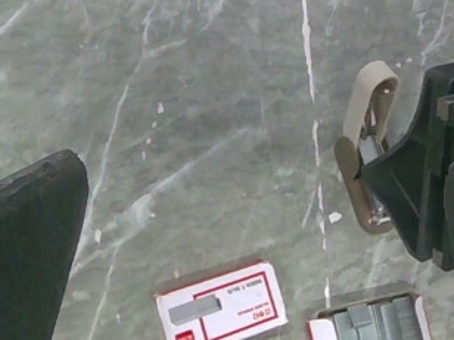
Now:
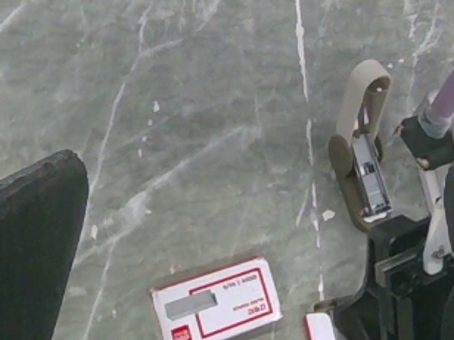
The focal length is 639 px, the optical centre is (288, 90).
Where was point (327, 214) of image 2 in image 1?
[334, 216]
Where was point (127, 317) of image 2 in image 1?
[131, 321]
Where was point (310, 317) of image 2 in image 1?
[313, 323]
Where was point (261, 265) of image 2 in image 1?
[266, 269]
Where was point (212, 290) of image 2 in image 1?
[217, 295]
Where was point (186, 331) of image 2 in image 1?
[190, 336]
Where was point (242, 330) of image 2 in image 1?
[247, 335]
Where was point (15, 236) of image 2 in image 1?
on the gripper
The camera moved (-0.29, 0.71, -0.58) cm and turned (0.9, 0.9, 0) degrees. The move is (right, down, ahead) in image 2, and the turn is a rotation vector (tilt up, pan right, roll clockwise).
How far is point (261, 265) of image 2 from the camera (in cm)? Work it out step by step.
Match in image 1: (266, 269)
Lens distortion: small
Corrected for the turn = (266, 269) rotated by (-0.9, -0.9, 0) degrees = (256, 280)
Parallax in y = 280 - 265 = 15 px
Pixels from centre = 280 - 90 = 190 px
Depth = (focal length * move down - pixels from centre * move ahead) / parallax = (639 * 0.71 - 190 * (-0.58)) / 15 = (453.69 - (-110.2)) / 15 = 563.89 / 15 = 37.6 cm
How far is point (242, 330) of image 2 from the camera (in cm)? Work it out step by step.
Match in image 1: (247, 335)
Lens distortion: small
Corrected for the turn = (247, 335) rotated by (-0.9, -0.9, 0) degrees = (237, 347)
Parallax in y = 347 - 330 = 17 px
Pixels from centre = 347 - 90 = 257 px
Depth = (focal length * move down - pixels from centre * move ahead) / parallax = (639 * 0.71 - 257 * (-0.58)) / 17 = (453.69 - (-149.06)) / 17 = 602.75 / 17 = 35.5 cm
